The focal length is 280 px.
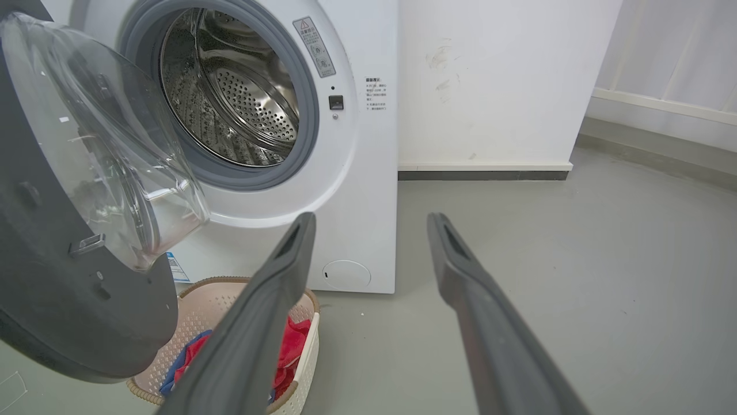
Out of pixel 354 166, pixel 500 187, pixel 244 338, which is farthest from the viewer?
pixel 500 187

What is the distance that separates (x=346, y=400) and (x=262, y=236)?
0.36 m

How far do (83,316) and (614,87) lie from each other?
186.9 cm

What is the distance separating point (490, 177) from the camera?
112.9cm

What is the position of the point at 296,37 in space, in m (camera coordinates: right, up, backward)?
(-0.098, 0.238, -0.402)

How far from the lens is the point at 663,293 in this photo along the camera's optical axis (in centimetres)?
66.7

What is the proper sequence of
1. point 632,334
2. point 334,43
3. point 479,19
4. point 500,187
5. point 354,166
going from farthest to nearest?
point 500,187, point 479,19, point 632,334, point 354,166, point 334,43

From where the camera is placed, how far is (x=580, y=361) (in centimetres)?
56.0

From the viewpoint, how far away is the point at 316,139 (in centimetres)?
48.9

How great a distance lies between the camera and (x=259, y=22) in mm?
392

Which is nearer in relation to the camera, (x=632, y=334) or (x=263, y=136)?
(x=632, y=334)

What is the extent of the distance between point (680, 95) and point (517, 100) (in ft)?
2.79

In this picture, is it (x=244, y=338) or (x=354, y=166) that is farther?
(x=354, y=166)

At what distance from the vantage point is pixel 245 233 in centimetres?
60.9

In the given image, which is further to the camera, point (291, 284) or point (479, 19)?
point (479, 19)

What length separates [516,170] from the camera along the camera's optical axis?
1092 millimetres

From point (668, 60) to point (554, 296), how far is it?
1.24m

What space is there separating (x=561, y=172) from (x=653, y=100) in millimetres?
623

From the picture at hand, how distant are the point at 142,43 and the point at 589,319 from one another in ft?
3.37

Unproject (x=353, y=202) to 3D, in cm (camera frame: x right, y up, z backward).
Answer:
(-2.3, 0.4, -53.5)

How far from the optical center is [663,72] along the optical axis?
114.9cm

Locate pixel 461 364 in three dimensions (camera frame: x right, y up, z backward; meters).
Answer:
(0.196, -0.324, -0.569)

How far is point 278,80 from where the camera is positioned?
800 millimetres
